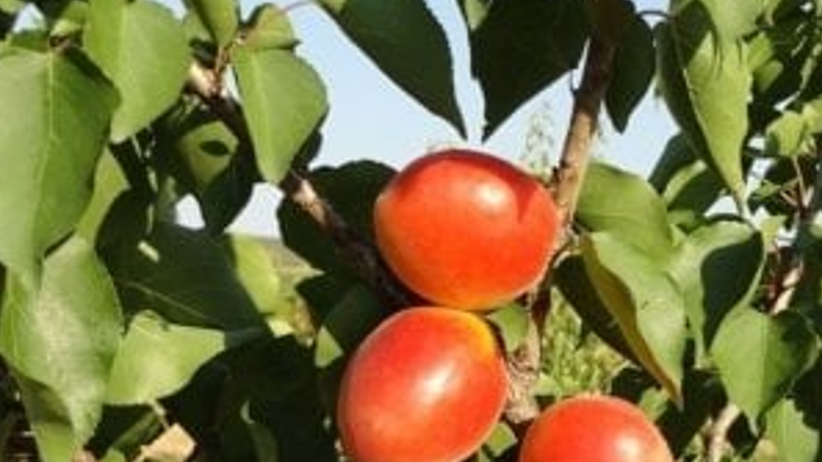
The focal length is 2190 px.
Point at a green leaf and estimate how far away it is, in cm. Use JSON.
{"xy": [59, 344], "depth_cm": 57.0}
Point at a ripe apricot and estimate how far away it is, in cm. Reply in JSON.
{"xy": [466, 228], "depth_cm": 60.7}
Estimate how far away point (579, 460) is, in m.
0.625
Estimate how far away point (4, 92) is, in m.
0.541
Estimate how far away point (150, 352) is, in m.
0.646
